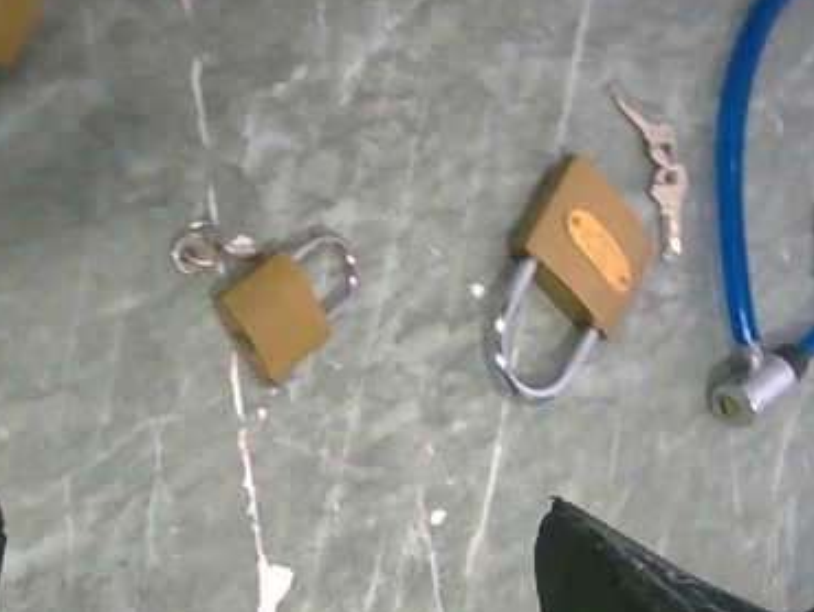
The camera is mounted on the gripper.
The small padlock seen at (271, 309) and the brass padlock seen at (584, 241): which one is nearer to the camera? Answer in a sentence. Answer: It's the small padlock.
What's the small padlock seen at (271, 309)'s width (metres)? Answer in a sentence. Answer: I'd say 0.037m.
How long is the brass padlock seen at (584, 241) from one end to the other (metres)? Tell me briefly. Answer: About 0.095m, I think.
